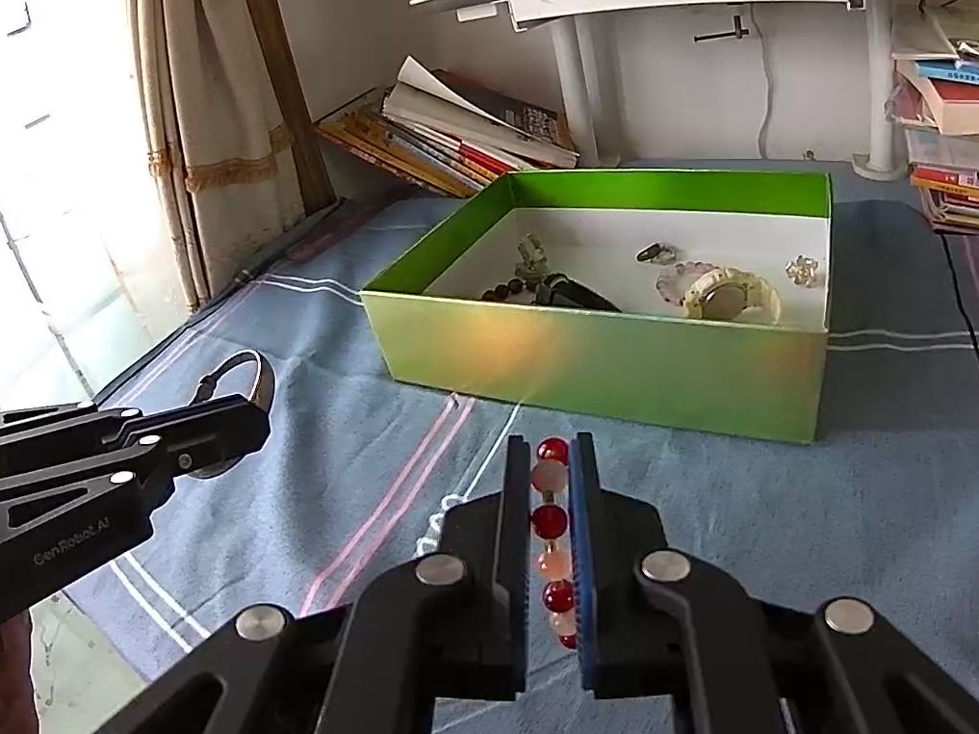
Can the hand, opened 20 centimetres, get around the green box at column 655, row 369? no
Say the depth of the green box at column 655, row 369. about 29.7 centimetres
